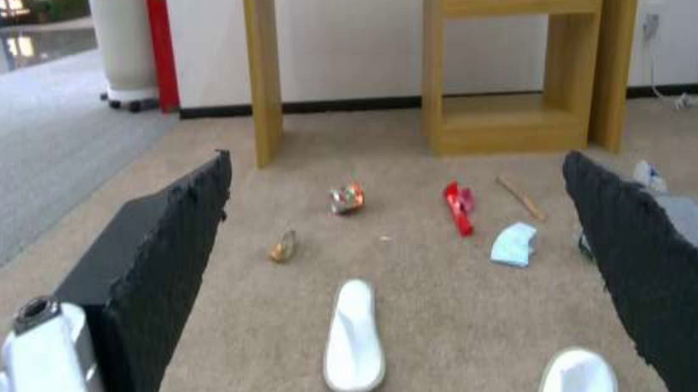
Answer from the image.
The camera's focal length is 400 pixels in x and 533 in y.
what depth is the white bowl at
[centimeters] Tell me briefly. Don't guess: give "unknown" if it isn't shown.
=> unknown
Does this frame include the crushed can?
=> Yes.
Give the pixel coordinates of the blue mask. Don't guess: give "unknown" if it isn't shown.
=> [515, 242]
